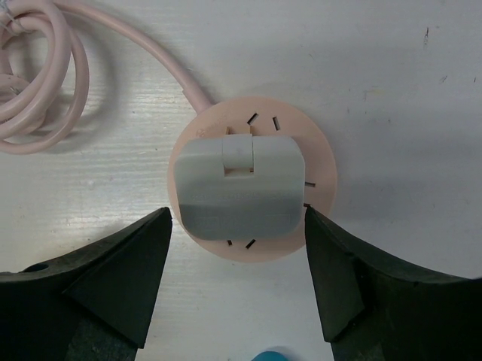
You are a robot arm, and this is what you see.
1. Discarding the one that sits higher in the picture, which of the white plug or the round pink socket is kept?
The white plug
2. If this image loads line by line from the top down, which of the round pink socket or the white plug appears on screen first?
The round pink socket
